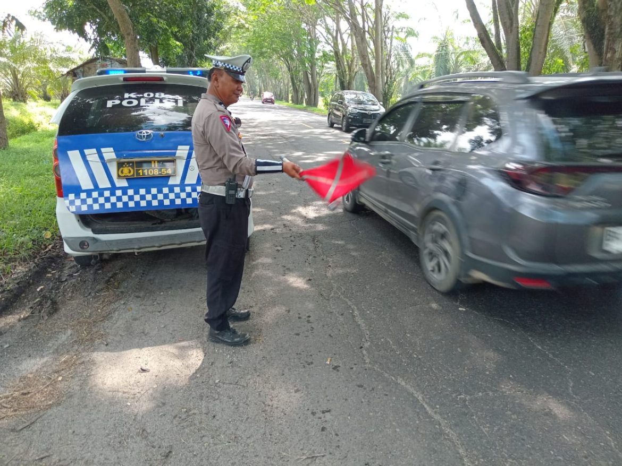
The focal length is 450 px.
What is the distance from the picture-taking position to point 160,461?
2199mm

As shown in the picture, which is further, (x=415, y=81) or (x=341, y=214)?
(x=415, y=81)

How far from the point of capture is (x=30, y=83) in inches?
1087

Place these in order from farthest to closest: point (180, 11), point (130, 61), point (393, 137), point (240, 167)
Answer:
point (180, 11), point (130, 61), point (393, 137), point (240, 167)

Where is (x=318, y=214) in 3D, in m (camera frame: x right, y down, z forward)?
(0.10, -0.26, 6.24)

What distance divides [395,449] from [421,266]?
83.2 inches

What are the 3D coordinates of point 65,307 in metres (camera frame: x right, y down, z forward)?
(-2.11, 0.64, 3.82)

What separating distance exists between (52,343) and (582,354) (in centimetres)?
370

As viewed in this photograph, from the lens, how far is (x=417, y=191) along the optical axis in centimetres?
399

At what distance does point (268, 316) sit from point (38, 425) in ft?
5.41

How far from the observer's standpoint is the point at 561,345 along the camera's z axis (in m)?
3.03

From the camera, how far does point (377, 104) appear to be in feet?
57.4

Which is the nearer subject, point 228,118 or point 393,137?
point 228,118

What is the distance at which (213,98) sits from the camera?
285 centimetres

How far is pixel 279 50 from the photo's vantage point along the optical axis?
4141 cm

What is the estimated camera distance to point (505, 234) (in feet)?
9.52

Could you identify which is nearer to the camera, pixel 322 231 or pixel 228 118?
pixel 228 118

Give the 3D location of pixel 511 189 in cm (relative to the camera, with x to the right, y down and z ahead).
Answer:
(129, -28, 285)

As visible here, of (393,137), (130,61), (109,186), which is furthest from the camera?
(130,61)

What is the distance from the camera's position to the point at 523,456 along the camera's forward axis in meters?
2.17

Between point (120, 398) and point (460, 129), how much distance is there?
3144 millimetres

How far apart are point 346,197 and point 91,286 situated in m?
3.39

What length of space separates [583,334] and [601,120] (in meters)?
1.47
